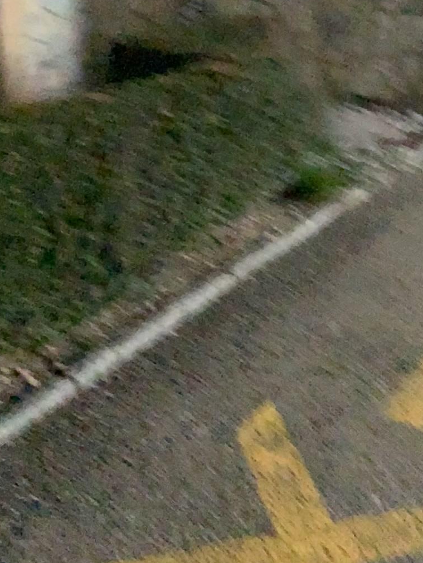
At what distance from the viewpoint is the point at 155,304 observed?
3157mm

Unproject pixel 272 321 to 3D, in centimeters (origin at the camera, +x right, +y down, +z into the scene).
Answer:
(22, 14, 317)

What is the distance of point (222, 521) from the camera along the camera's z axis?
221 cm

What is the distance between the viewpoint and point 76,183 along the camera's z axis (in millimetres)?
2657

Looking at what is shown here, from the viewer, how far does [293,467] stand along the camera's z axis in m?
2.31

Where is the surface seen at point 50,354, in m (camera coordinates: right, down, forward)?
(-0.48, 0.22, 2.70)

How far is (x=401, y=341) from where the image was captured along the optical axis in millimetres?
3114

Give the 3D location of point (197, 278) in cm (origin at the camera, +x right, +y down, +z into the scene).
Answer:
(-5, -1, 340)

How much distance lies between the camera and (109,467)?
2.41m

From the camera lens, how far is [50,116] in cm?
278

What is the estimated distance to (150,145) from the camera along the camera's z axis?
3.06 meters

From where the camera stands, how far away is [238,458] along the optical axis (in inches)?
95.1
